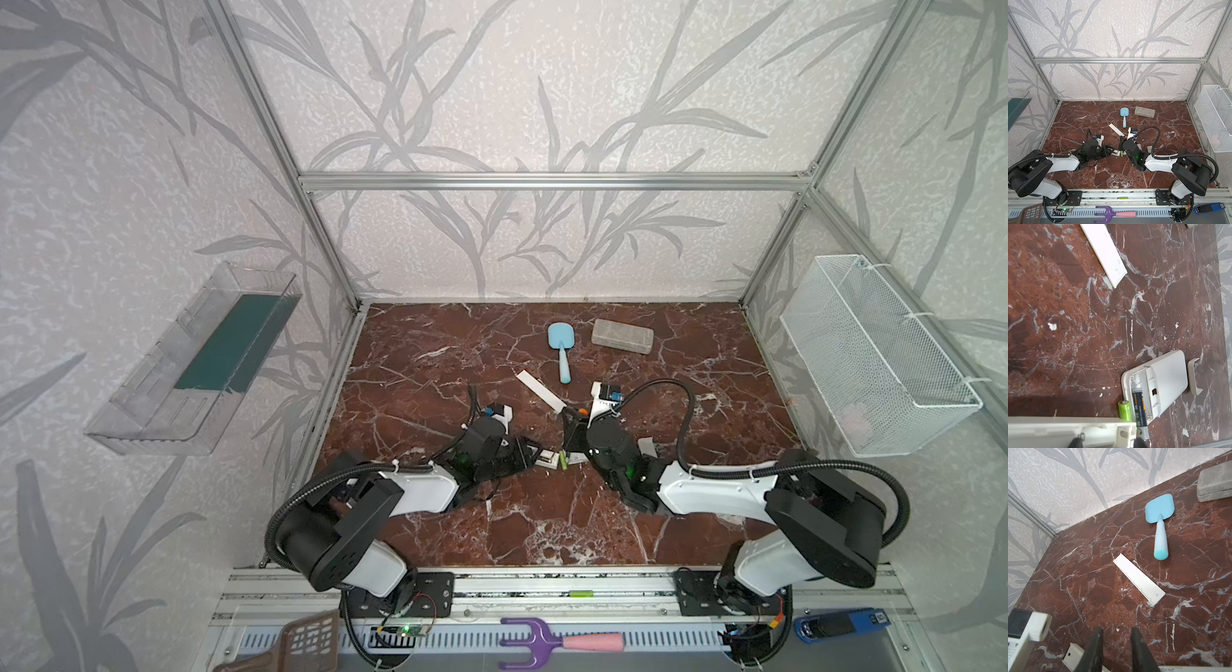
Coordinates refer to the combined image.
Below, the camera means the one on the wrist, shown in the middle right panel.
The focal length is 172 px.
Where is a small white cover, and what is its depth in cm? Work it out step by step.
Pixel: (1192, 378)
Endpoints: (1192, 359), (1196, 395)
Span in pixels = sqrt((1196 - 1192)^2 + (395 - 359)^2) = 36 px
Physical span: about 5.7 cm
Distance from the camera = focal length * physical span / span in pixels = 172 * 5.7 / 36 = 27.2 cm
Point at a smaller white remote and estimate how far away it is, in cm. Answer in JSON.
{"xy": [1167, 378], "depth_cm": 19.6}
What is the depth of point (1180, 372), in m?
0.23
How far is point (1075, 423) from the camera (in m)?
0.10
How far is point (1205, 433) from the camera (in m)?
0.34
